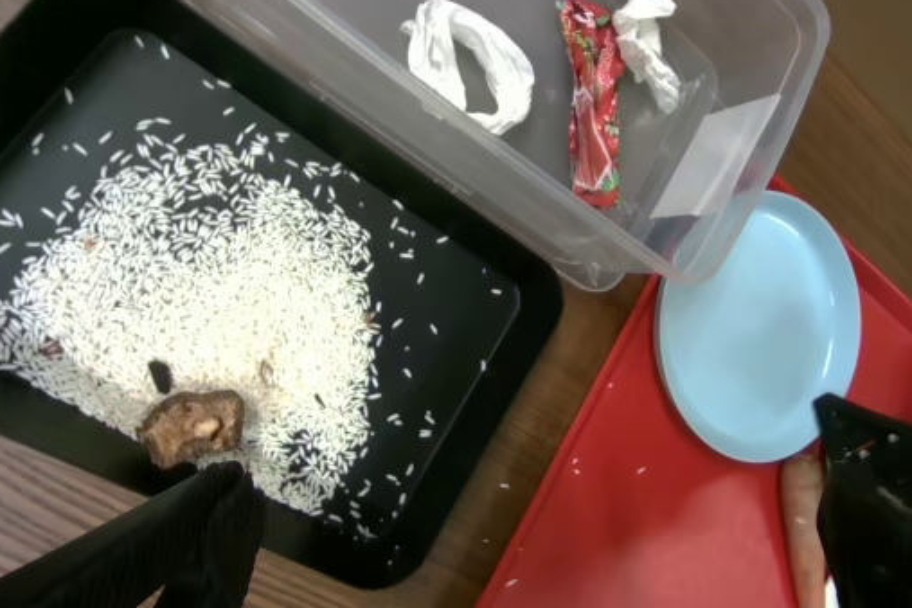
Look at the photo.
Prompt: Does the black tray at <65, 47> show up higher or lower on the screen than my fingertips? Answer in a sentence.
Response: In the picture, the black tray at <65, 47> appears higher than the fingertips.

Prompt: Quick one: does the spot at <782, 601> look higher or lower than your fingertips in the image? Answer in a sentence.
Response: In the image, the spot at <782, 601> appears lower than the fingertips.

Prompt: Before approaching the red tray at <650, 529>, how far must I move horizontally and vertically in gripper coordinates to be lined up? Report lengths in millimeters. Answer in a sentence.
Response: The alignment correction needed for the red tray at <650, 529> in the gripper's frame is 72 mm to the right and 239 mm down.

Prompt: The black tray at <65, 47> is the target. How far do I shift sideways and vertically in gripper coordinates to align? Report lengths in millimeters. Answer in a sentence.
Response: The in-plane displacement from the gripper axis to the black tray at <65, 47> amounts to 212 mm to the left and 54 mm up.

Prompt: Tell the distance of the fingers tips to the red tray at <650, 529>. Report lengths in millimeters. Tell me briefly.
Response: About 320 mm.

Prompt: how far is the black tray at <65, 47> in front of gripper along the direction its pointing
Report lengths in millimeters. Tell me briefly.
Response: 208 mm from the fingertips.

